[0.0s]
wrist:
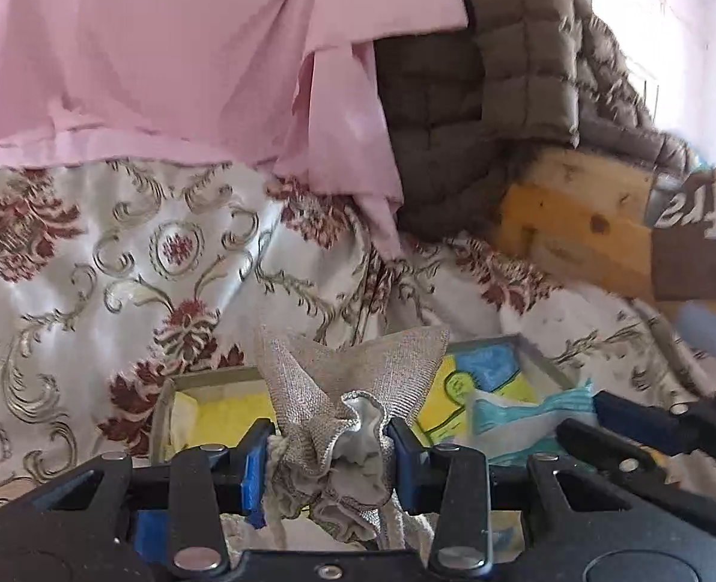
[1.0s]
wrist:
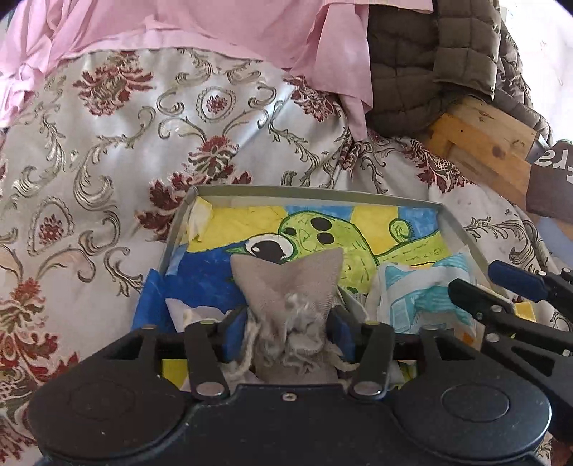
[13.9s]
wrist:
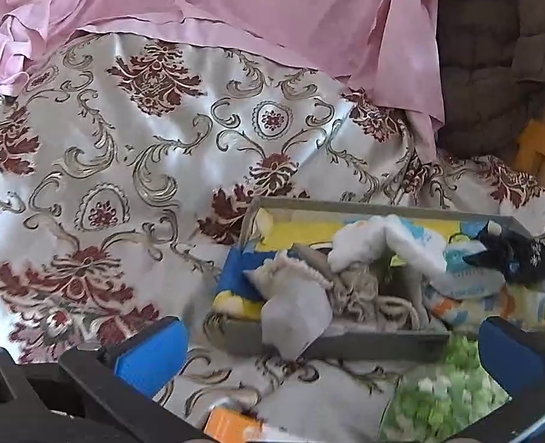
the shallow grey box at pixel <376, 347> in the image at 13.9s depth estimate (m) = 0.351
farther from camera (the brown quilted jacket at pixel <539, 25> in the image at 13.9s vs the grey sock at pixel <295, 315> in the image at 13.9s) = brown quilted jacket
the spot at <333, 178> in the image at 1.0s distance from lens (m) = 0.414
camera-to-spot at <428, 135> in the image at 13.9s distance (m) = 0.774
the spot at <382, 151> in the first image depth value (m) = 0.646
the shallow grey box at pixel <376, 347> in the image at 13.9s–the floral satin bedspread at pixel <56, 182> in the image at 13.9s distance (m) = 0.406
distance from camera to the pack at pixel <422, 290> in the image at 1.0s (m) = 0.171
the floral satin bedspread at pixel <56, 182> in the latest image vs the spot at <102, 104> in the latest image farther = spot at <102, 104> in the latest image
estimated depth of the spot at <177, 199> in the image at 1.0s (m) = 0.305
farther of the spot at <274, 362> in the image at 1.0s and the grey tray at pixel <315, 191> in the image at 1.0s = grey tray at pixel <315, 191> in the image at 1.0s
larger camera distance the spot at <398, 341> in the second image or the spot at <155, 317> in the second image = spot at <155, 317> in the second image
